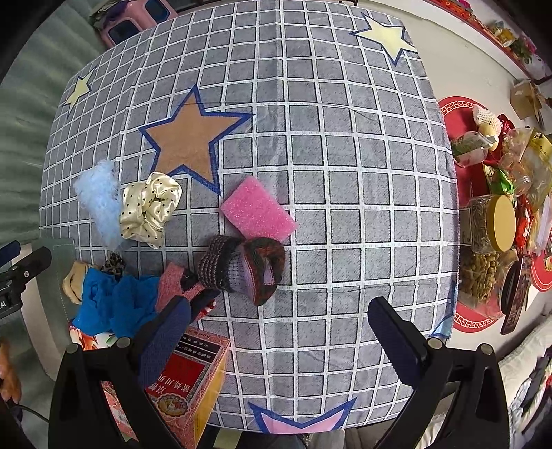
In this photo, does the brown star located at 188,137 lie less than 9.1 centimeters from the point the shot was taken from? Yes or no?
no
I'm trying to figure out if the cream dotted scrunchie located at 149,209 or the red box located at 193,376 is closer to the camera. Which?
red box
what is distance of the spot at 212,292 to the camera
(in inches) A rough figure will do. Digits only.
8
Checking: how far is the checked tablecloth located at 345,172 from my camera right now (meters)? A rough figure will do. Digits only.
0.22
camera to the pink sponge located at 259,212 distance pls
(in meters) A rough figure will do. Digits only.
0.21
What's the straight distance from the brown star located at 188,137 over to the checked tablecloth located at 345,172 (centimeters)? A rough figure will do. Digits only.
19
